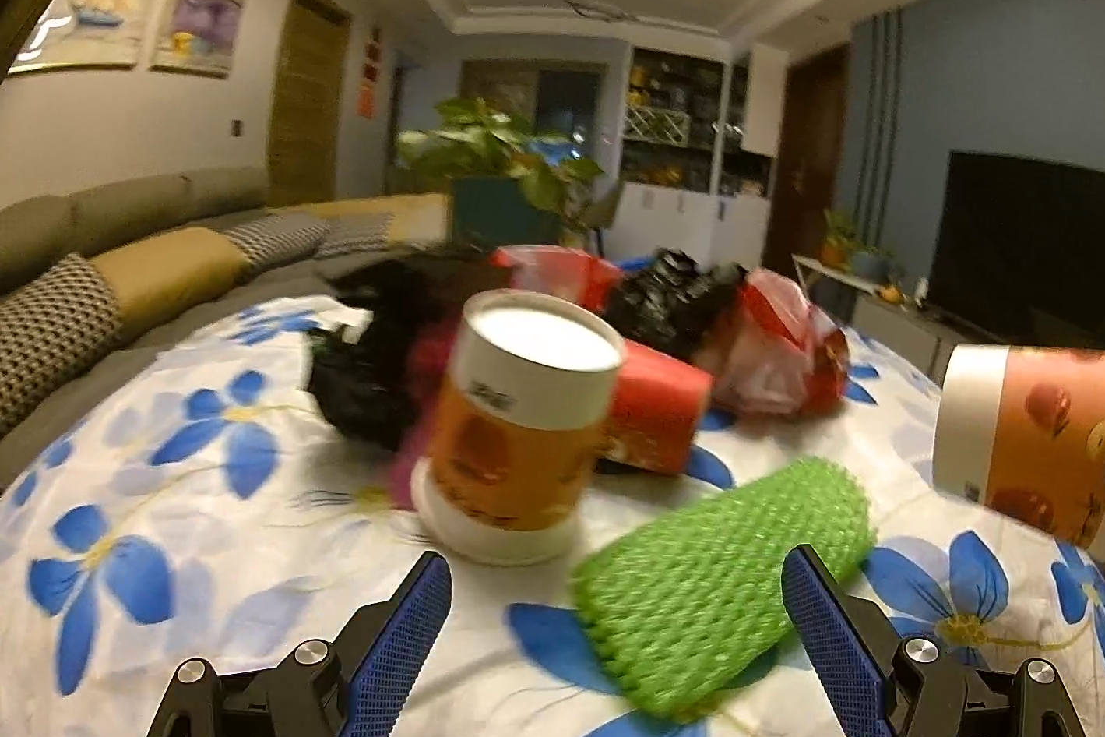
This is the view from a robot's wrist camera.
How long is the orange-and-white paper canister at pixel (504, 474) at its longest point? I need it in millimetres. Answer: About 103mm, I think.
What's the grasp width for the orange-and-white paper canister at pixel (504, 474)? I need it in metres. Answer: I'd put it at 0.059m.
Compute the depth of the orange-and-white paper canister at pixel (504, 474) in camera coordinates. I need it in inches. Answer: About 6.0in.
